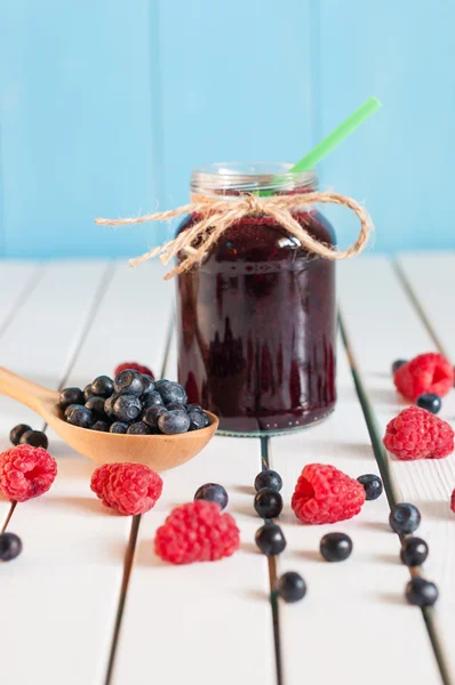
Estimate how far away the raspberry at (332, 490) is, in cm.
51.3
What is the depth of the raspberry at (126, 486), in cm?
52.2
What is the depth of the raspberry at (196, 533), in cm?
48.4
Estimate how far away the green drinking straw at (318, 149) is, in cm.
59.8
